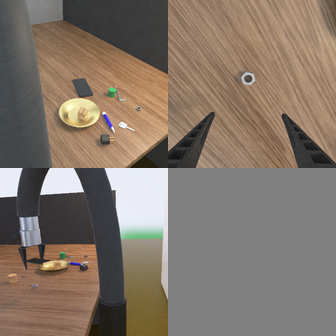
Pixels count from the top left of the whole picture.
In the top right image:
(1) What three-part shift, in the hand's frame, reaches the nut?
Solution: Left by 0.3 cm, then up by 0.4 cm, then forward by 8.2 cm.
